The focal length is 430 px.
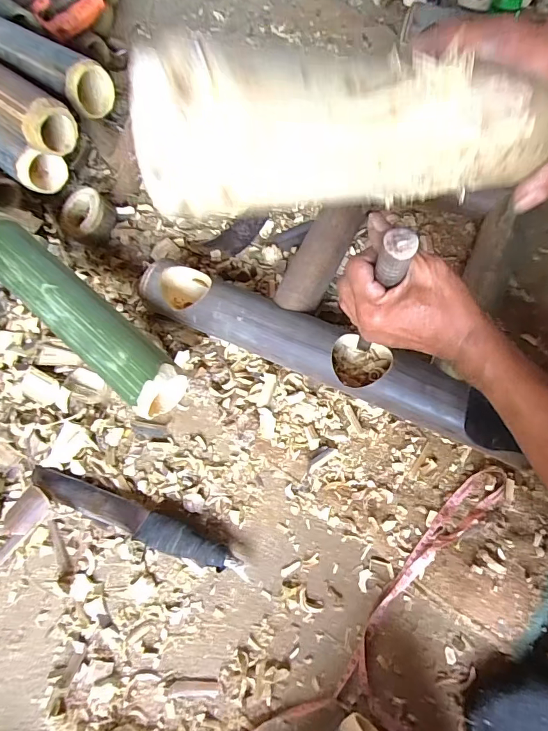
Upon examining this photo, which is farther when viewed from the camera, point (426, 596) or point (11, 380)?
point (11, 380)

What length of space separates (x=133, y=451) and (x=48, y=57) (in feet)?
1.672

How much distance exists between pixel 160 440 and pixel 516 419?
403mm

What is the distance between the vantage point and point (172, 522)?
481 millimetres

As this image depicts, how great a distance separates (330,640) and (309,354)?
0.309m

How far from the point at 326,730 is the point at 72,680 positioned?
0.263 m

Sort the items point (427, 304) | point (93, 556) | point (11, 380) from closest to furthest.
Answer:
point (427, 304) < point (93, 556) < point (11, 380)

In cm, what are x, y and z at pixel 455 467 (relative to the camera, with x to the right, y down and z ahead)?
(21.4, 12.0, 48.9)

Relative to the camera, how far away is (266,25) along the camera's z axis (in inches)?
32.83

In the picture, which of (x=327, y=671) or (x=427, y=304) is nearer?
(x=427, y=304)

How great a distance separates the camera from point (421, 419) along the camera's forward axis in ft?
1.558

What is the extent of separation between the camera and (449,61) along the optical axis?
0.204 metres

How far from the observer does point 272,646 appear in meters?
0.437

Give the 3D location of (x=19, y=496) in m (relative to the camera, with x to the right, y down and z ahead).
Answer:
(-0.302, 0.157, 0.520)

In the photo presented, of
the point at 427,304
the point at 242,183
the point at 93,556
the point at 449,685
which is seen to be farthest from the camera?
the point at 93,556

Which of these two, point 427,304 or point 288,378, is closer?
point 427,304

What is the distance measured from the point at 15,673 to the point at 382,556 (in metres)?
0.406

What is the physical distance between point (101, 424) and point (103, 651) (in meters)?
0.251

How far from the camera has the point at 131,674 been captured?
1.440 feet

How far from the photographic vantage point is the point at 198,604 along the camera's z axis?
0.461m

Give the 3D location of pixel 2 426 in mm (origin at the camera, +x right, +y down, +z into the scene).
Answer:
(-342, 78, 556)

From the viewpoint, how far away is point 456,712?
39.5 centimetres

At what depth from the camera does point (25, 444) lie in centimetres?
54.4
